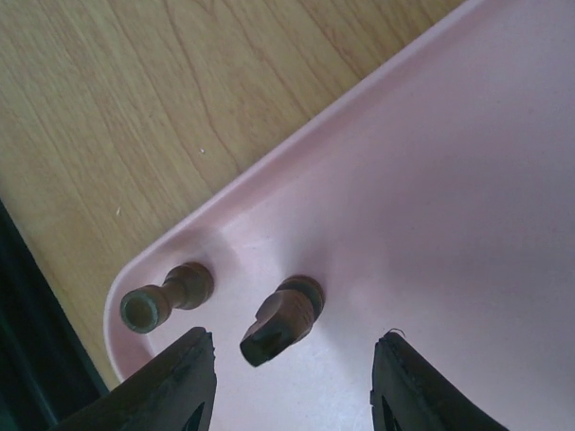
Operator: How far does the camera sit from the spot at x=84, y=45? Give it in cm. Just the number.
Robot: 14.4
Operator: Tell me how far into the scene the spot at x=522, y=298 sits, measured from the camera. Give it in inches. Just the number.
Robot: 4.1
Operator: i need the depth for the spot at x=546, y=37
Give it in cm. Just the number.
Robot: 9.7
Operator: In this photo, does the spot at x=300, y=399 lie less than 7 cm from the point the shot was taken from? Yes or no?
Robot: No
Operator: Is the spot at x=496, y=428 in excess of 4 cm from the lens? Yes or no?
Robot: Yes
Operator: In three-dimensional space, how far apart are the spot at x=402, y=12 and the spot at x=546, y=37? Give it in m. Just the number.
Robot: 0.039
